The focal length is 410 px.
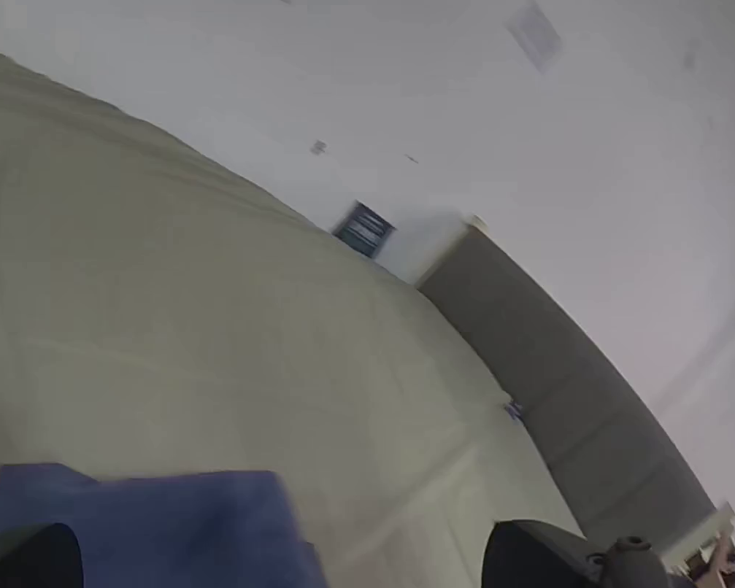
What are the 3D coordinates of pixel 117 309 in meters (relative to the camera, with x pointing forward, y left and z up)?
(0.320, 0.219, -0.011)

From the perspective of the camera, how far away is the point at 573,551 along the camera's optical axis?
6.7cm

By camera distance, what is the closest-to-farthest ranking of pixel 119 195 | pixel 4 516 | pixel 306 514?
1. pixel 4 516
2. pixel 306 514
3. pixel 119 195

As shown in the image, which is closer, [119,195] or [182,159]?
[119,195]

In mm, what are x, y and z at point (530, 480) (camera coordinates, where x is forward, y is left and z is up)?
(869, -397, -418)

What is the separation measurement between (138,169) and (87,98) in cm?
25.3

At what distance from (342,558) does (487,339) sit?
3.145 feet

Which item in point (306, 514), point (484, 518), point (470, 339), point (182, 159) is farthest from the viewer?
point (470, 339)

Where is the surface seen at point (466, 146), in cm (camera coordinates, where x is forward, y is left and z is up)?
(133.9, -34.3, 49.5)

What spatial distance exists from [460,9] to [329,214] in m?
0.770

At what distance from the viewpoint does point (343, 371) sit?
57.8cm

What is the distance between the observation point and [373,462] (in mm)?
468

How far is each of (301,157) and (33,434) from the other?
3.596 feet

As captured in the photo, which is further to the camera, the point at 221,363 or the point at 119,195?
the point at 119,195

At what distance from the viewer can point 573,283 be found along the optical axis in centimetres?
198.6

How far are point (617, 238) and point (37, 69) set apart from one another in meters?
2.333

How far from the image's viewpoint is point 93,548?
0.528ft

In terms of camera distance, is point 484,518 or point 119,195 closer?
point 119,195

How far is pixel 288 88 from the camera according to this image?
103.1 centimetres

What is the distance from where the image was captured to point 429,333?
109.7 cm

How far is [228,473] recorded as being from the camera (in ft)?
0.929

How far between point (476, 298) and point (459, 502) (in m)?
0.814

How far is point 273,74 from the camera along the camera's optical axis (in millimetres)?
992
